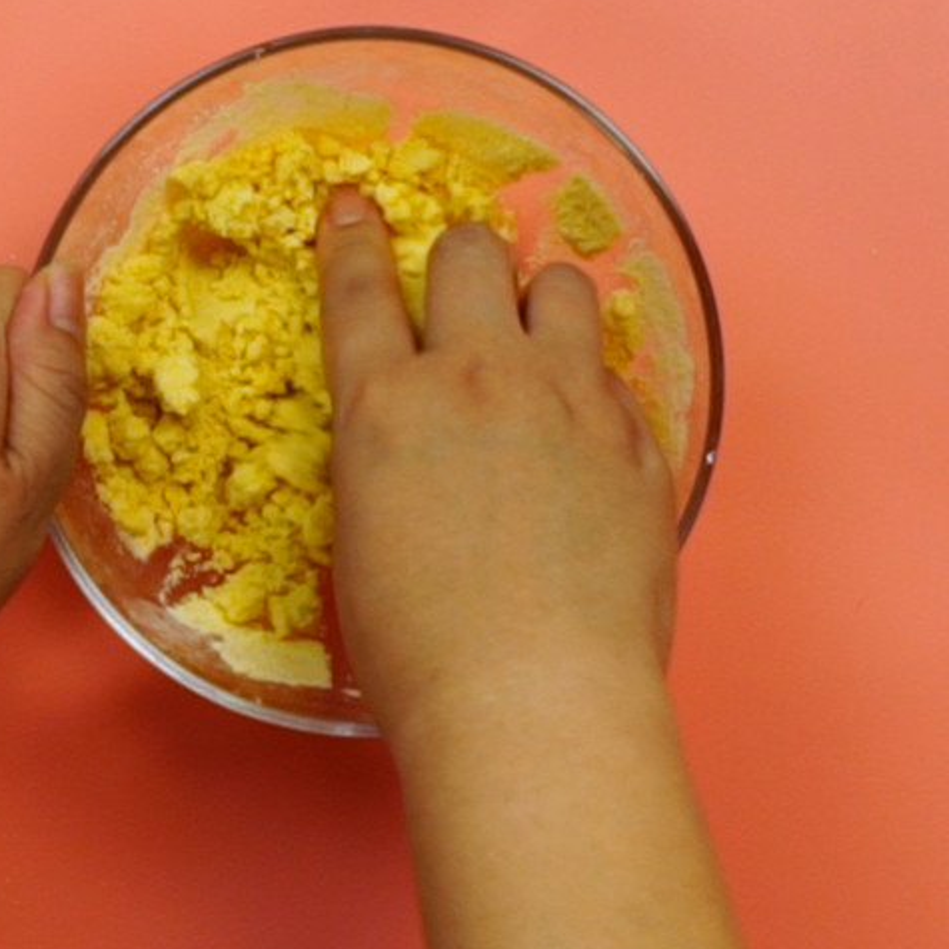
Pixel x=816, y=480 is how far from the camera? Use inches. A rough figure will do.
Approximately 22 inches.
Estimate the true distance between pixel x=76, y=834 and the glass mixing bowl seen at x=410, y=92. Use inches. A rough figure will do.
I get 8 inches.
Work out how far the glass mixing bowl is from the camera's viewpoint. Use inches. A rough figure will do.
The glass mixing bowl sits about 21 inches away.
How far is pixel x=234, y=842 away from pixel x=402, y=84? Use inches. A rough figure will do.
About 8 inches, straight-line.
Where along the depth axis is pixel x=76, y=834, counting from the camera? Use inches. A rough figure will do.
I'd say 21 inches.
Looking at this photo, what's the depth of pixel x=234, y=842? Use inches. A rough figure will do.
Maybe 21 inches.
